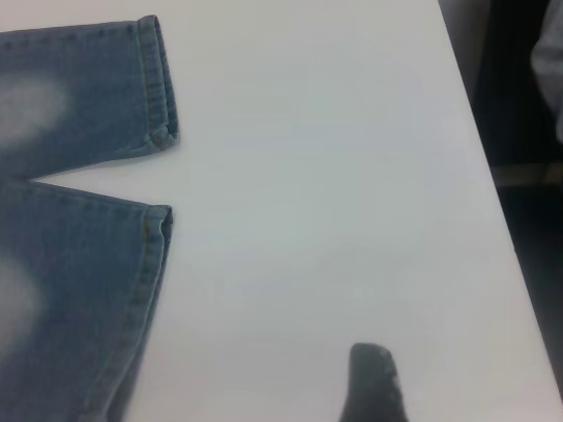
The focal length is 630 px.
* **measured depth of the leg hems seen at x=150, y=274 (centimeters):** 46
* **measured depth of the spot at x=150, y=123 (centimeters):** 55
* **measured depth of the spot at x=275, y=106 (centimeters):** 55
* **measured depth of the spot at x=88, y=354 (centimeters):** 43
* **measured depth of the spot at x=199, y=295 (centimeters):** 45
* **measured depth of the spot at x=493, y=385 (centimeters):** 40
